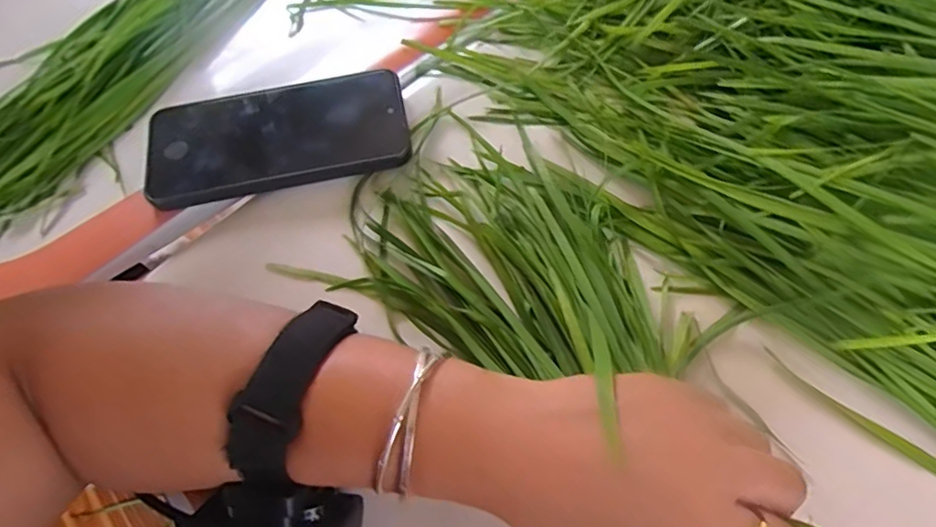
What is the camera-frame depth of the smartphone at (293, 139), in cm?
37.1
